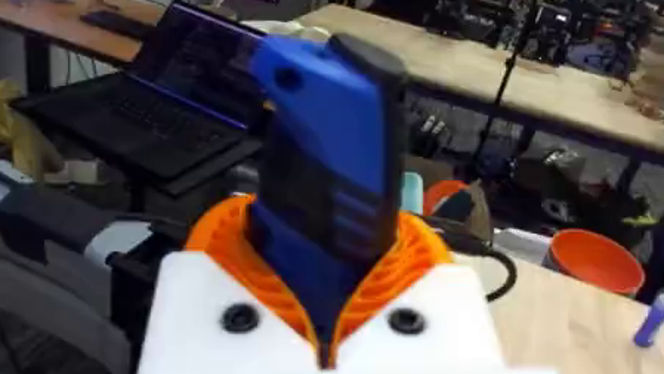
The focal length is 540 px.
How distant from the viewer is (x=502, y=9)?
177.52 inches

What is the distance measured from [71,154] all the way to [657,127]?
2261 millimetres

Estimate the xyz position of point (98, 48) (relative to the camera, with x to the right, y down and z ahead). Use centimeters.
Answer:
(-65.6, -39.1, 148.0)

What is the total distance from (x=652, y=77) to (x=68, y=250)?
2438 millimetres

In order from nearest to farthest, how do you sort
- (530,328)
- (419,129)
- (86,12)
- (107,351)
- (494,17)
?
(107,351), (530,328), (86,12), (419,129), (494,17)

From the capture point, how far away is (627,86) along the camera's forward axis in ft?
8.230

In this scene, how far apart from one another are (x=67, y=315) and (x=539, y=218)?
7.980 ft

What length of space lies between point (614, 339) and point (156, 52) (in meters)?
0.927

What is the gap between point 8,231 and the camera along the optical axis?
40.1cm

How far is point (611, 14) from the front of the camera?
5.245 metres

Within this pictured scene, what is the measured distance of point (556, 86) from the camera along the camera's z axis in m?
2.346

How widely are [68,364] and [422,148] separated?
1.712m

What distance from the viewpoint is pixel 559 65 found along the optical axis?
2.672 metres

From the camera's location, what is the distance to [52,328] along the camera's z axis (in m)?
0.431

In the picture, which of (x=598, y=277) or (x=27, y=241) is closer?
(x=27, y=241)

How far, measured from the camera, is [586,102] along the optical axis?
7.310ft

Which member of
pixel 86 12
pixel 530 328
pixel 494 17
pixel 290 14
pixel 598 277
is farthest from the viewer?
pixel 494 17

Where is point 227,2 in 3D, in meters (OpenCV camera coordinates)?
(-0.423, -0.745, 2.133)

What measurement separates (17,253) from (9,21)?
141.5 centimetres

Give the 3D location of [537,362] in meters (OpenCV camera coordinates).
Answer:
(0.254, 0.218, 0.689)

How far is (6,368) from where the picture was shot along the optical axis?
1.447m

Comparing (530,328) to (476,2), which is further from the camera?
(476,2)
